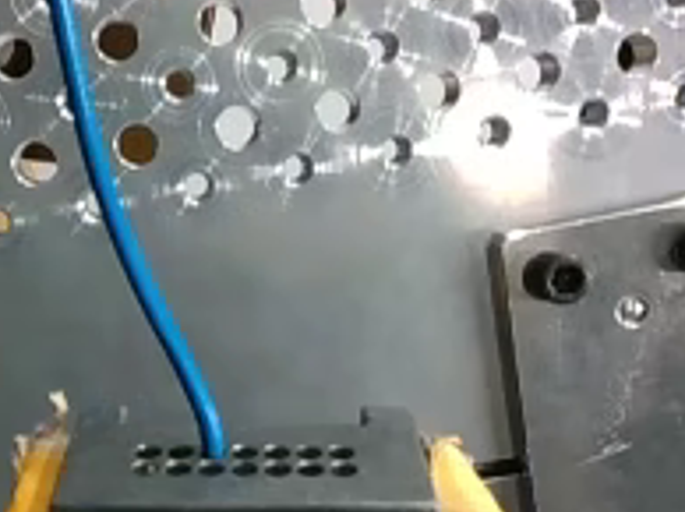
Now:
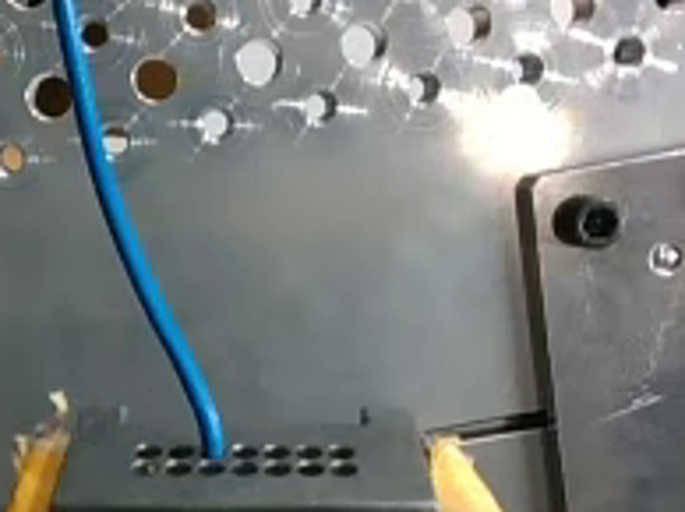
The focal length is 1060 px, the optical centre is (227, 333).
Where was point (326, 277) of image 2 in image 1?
[305, 332]
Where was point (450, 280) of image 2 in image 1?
[425, 334]
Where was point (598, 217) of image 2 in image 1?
[566, 273]
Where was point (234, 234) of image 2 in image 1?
[215, 292]
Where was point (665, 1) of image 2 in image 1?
[628, 65]
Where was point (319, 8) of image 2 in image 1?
[294, 76]
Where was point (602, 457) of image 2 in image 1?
[574, 502]
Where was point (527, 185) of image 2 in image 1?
[498, 242]
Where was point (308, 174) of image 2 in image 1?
[286, 234]
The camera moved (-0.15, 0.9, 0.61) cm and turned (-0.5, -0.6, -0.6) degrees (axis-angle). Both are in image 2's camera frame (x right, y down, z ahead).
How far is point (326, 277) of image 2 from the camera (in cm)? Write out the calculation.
In image 1: (305, 332)
Lens distortion: small
With the camera's turn undone = (305, 332) rotated by (0.5, 0.6, 0.6) degrees = (316, 324)
Parallax in y = 324 - 277 = 47 px
Pixels from centre = 324 - 333 = -9 px
Depth = (focal length * move down - pixels from centre * move ahead) / parallax = (1060 * 0.9 - (-9) * 0.61) / 47 = (954 - (-5.49)) / 47 = 959.49 / 47 = 20.4 cm
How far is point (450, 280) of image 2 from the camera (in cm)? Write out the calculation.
In image 1: (425, 334)
Lens distortion: small
With the camera's turn undone = (425, 334) rotated by (0.5, 0.6, 0.6) degrees = (437, 327)
Parallax in y = 327 - 280 = 47 px
Pixels from centre = 327 - 333 = -6 px
Depth = (focal length * move down - pixels from centre * move ahead) / parallax = (1060 * 0.9 - (-6) * 0.61) / 47 = (954 - (-3.66)) / 47 = 957.66 / 47 = 20.4 cm
